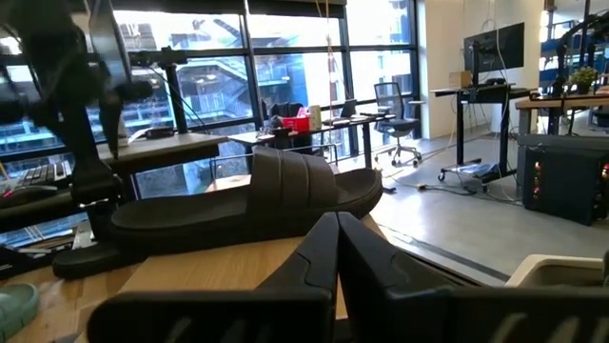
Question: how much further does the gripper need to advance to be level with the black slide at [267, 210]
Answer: The black slide at [267, 210] lies ahead of the gripper tips, along the gripper axis, by 12.8cm.

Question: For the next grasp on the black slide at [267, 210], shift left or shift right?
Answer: From the hand's current position, the black slide at [267, 210] is to the left.

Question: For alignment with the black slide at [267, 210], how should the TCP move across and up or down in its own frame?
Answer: Aligning the claw with the black slide at [267, 210] in the end effector's frame takes 4.6cm left and 6.0cm down.

